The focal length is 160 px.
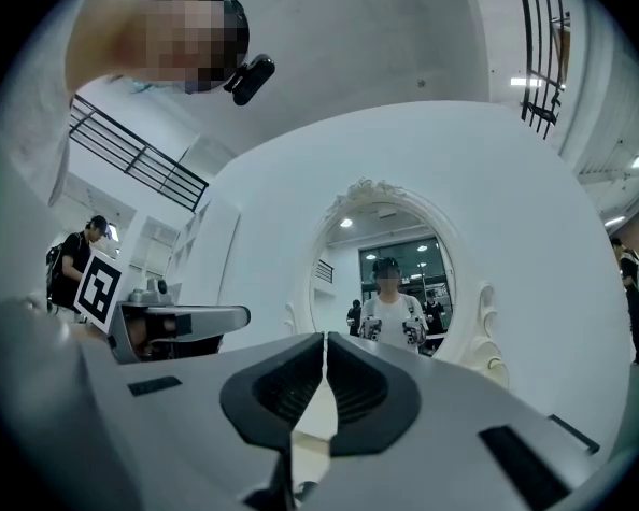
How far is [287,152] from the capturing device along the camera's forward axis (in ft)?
4.042

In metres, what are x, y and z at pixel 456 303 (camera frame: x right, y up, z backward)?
(0.332, -0.119, -0.311)

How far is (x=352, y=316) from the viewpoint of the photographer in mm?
485

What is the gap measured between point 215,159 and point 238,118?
4.152ft

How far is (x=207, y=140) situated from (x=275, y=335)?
17.039 ft

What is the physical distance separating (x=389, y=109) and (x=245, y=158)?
2.024 metres

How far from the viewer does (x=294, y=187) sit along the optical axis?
909mm

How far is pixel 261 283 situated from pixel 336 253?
0.392 m

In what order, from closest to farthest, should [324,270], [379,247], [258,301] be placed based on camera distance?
1. [379,247]
2. [324,270]
3. [258,301]

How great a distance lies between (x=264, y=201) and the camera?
1062 mm

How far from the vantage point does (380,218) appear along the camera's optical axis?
0.550 m

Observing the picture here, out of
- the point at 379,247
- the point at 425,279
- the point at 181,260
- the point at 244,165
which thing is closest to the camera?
the point at 425,279

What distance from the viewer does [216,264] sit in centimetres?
100.1

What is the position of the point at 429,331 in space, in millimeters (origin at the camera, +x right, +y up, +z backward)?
(279, -197, -341)

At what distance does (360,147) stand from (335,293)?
2.380ft

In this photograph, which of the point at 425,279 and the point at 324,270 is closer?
the point at 425,279

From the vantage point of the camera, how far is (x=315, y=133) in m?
1.107

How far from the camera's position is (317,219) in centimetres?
69.0

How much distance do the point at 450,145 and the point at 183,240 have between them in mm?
2046

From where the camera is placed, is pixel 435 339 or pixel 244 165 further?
pixel 244 165

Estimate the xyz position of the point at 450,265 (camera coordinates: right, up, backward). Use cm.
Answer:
(35.2, -2.7, -36.3)

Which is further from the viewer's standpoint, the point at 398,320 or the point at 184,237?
the point at 184,237

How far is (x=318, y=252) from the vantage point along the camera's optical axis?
2.035 feet
